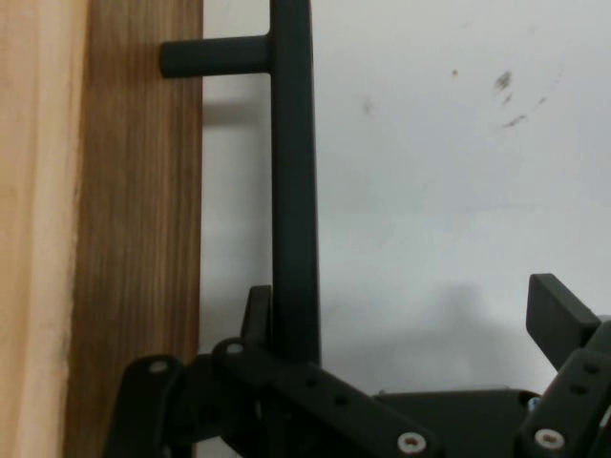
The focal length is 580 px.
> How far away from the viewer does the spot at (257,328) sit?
Estimated at 151 mm.
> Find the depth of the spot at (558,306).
I'd say 160 mm.
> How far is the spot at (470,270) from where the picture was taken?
Estimated at 232 mm.
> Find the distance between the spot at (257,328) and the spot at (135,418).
Just about 48 mm.
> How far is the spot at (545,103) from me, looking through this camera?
It's 251 mm away.
